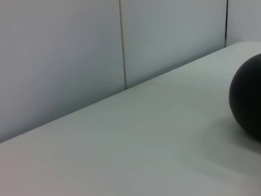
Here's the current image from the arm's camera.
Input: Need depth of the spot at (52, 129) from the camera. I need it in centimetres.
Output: 42.4
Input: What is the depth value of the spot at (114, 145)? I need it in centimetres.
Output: 37.1
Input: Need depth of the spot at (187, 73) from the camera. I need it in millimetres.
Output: 621
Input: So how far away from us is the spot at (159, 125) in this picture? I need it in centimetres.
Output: 41.3
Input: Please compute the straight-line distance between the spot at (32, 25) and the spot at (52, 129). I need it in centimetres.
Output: 13.8
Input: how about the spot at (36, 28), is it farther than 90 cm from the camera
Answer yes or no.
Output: No.
